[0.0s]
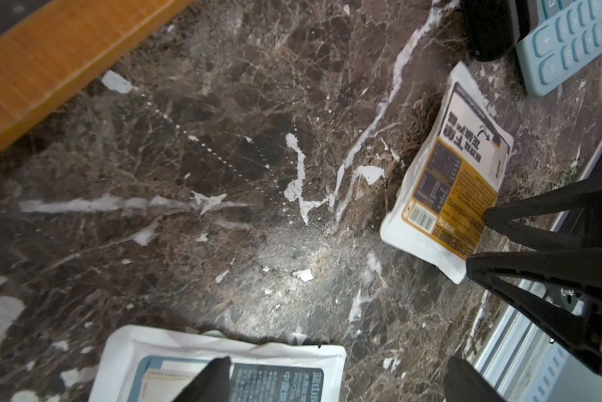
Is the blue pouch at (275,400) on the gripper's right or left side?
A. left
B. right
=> A
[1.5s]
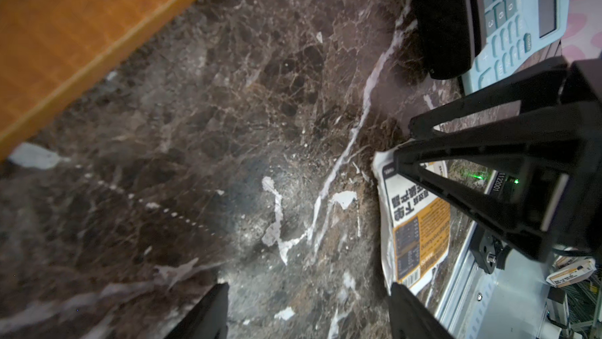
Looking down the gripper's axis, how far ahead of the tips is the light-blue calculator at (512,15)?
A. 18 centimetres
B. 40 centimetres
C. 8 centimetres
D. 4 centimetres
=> A
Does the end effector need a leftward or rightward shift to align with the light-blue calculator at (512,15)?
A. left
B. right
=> B
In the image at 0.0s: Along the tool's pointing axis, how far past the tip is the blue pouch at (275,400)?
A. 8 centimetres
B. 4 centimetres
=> B
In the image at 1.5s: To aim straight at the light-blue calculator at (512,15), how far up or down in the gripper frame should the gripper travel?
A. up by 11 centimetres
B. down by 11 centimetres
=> A
